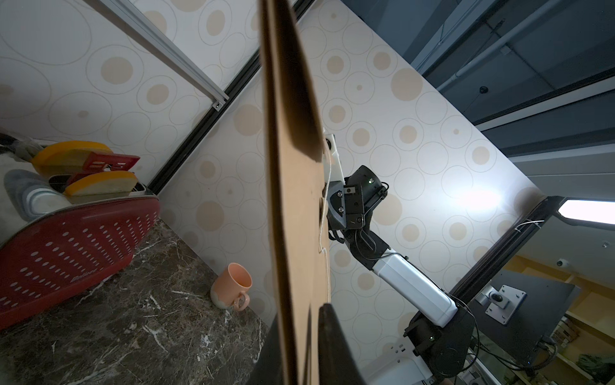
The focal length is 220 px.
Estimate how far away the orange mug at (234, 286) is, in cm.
63.6
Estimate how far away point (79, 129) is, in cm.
46.0
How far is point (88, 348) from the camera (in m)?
0.347
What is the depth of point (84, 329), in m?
0.361
